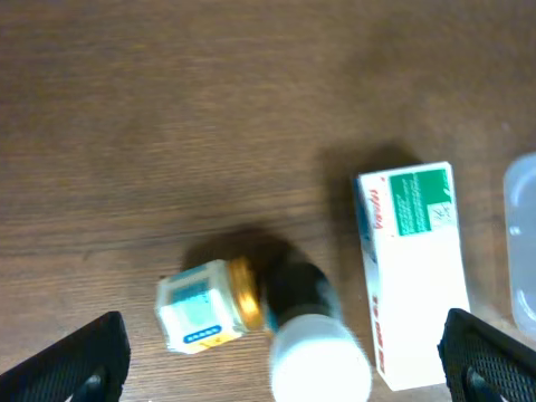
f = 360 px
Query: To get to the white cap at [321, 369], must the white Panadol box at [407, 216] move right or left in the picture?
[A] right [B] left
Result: B
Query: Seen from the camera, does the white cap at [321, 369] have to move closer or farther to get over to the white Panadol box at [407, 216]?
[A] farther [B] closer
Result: A
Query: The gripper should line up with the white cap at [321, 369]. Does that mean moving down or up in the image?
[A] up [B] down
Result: B
